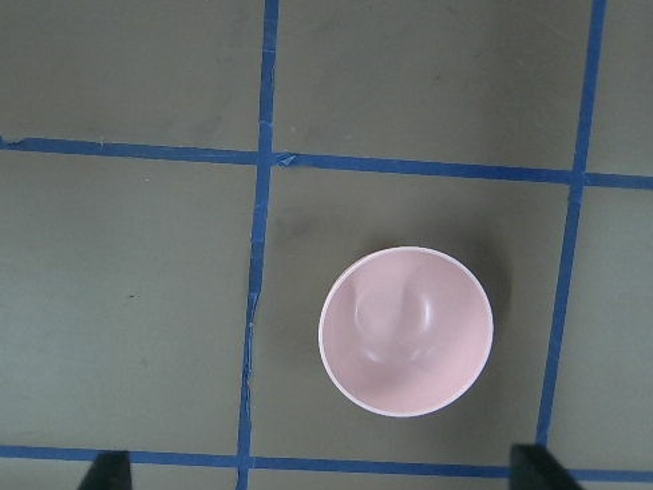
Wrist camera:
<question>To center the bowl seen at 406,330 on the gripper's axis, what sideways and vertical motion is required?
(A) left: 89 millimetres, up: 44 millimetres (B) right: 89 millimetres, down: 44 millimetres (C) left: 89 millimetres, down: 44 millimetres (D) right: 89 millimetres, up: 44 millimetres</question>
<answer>B</answer>
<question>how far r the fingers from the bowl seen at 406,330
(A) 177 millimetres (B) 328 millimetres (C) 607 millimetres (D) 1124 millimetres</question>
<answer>B</answer>
